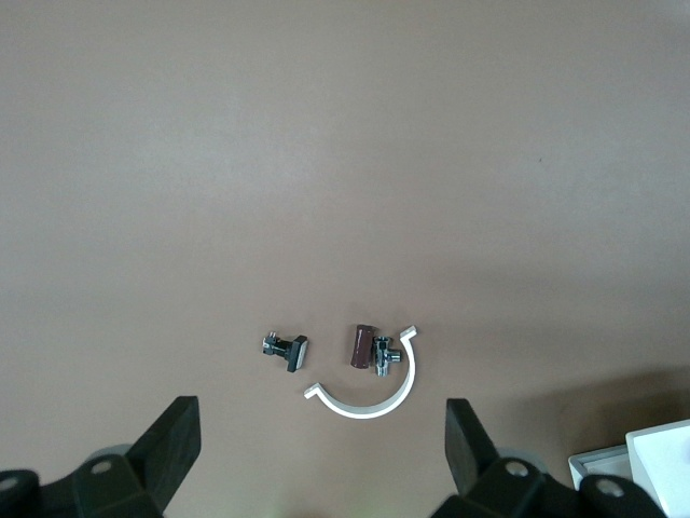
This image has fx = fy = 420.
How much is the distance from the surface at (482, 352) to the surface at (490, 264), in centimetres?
approx. 13.6 cm
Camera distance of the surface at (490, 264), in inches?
approx. 24.5 in
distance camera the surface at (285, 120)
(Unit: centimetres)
approx. 60.5 cm
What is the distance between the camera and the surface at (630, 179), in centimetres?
approx. 59.7 cm
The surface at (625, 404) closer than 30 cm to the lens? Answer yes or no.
no
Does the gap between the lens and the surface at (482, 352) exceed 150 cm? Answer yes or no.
no
